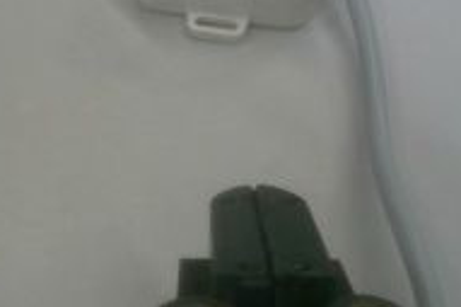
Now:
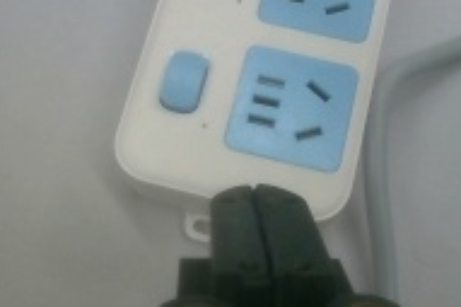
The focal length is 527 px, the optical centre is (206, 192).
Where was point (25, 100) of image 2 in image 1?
out of view
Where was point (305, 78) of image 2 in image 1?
out of view
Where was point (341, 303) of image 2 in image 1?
on the gripper
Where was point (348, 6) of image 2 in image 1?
out of view
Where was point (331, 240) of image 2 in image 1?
[317, 32]
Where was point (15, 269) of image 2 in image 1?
[36, 71]
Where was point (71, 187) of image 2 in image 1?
[83, 8]
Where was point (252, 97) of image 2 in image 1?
out of view
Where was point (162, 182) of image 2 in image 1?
out of view
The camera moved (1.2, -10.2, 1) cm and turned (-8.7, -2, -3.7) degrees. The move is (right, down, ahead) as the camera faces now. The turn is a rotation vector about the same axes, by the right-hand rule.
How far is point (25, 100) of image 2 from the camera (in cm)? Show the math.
Same point in image 1: out of view, so can't triangulate
Estimated depth ≈ 18.9 cm
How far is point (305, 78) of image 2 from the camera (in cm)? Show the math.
Same point in image 1: out of view, so can't triangulate
Estimated depth ≈ 15.7 cm
